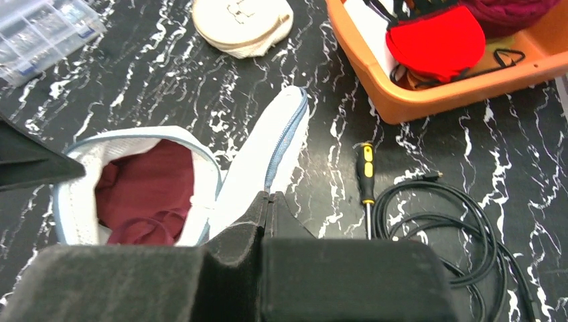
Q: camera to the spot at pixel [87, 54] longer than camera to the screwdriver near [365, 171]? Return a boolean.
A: True
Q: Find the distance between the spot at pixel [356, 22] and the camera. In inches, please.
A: About 17.3in.
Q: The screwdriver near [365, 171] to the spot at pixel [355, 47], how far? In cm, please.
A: About 16.2cm.
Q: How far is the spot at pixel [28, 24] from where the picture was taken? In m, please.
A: About 0.553m.
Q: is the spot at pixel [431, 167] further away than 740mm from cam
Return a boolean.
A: False
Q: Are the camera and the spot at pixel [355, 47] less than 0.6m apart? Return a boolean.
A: True
